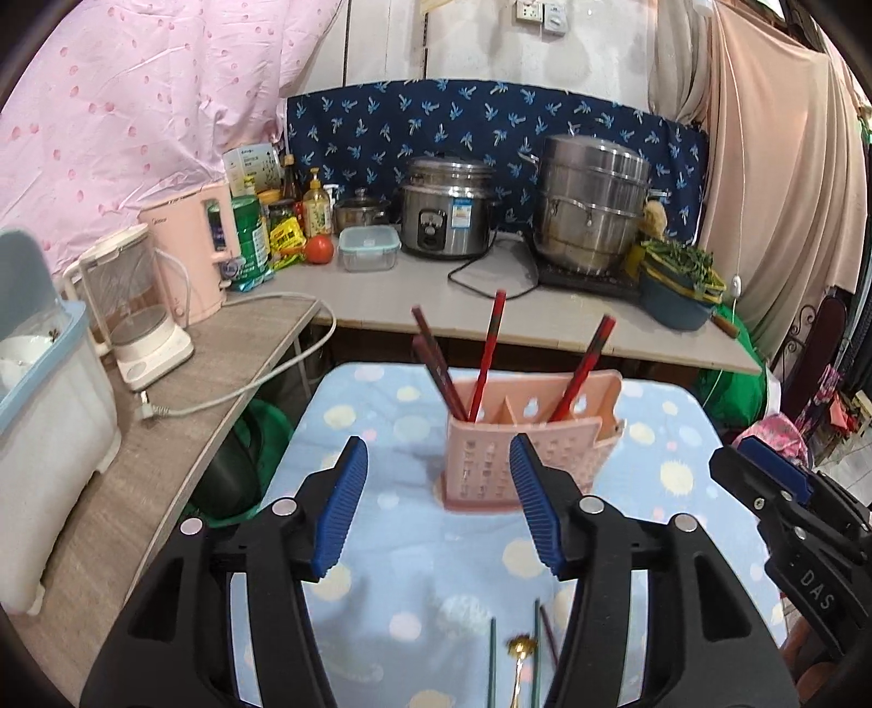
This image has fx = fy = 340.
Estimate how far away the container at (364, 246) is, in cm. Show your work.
Real span ≈ 14.4 cm
Opposite edges: (338, 249), (400, 247)
Span in the image = √((400 − 338)² + (249 − 247)²) = 62 px
Depth = focal length × real span / span in the image = 340 × 14.4 / 62 = 79.0 cm
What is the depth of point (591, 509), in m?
0.071
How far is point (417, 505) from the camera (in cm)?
35.2
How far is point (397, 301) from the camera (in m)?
0.662
